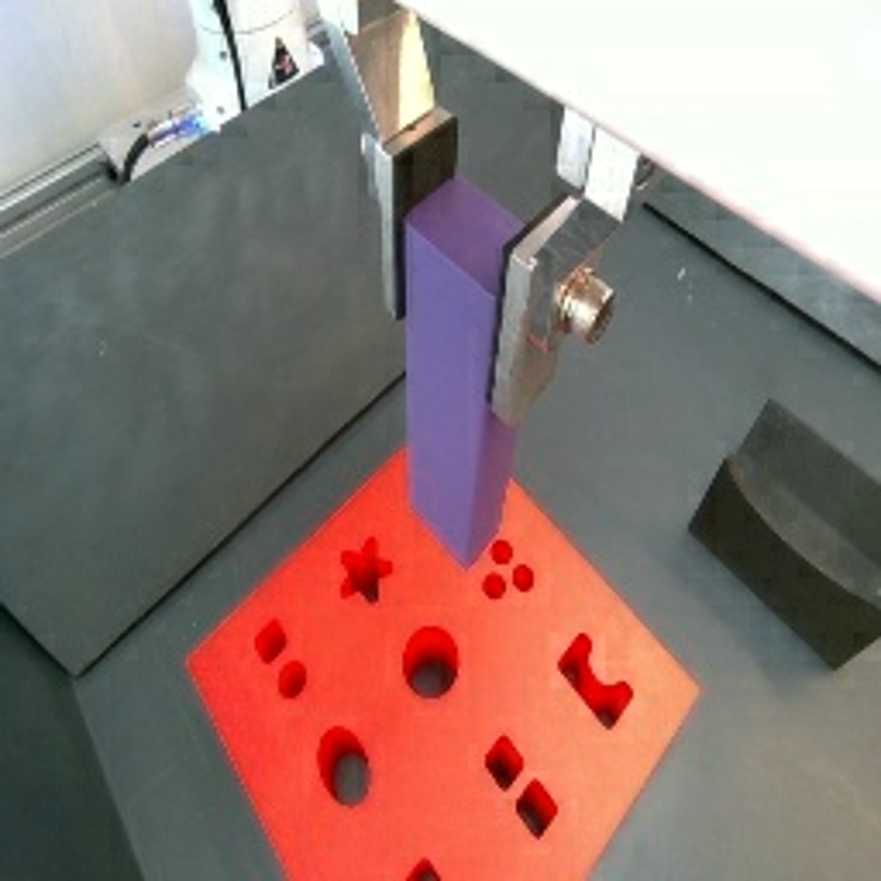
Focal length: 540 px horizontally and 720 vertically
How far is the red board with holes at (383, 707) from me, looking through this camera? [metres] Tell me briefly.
Maybe 0.325m.
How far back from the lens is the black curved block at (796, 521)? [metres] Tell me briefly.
About 0.405m.
